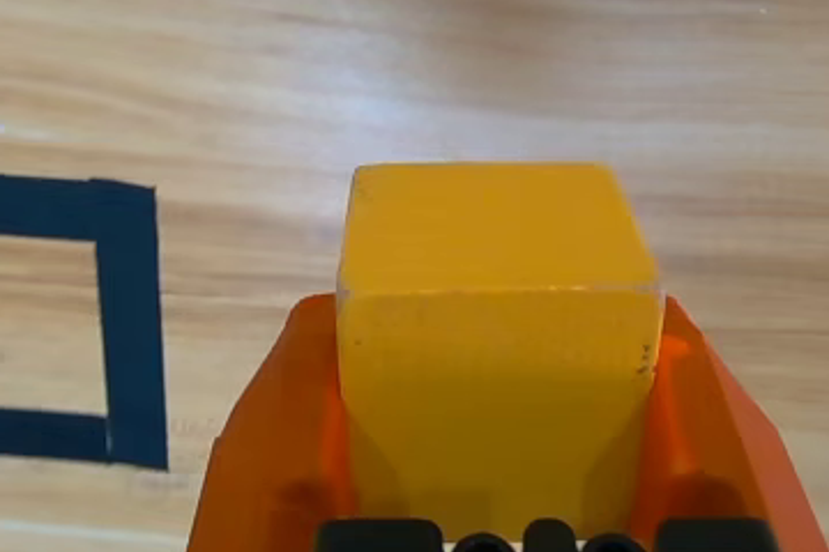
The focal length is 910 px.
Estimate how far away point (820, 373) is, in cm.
28.3
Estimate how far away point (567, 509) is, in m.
0.125
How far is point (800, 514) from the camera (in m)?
0.098
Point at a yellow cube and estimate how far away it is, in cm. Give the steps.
Location: (500, 293)
Endpoints: (339, 350), (655, 350)
Size in the image = 655 − 339 = 316 px
True size ≈ 4.0 cm
Distance = focal length × true size ÷ size in the image = 910 × 4.0 ÷ 316 = 11.5 cm
